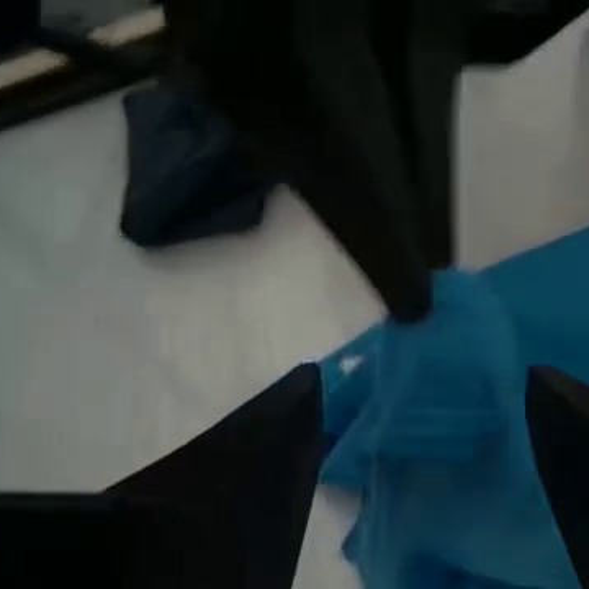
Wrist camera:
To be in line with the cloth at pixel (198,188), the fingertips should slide 5.4in left.
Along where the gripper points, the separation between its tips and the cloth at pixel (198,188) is 11.5in.
